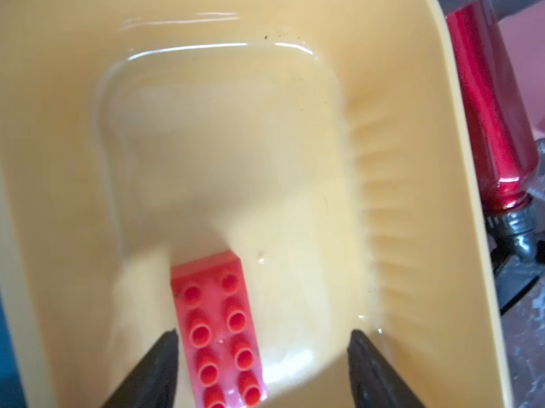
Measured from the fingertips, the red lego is 1.4 inches away.
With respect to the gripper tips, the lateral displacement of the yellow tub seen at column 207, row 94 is 1.0 inches left.
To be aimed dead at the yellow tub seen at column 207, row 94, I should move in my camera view up.
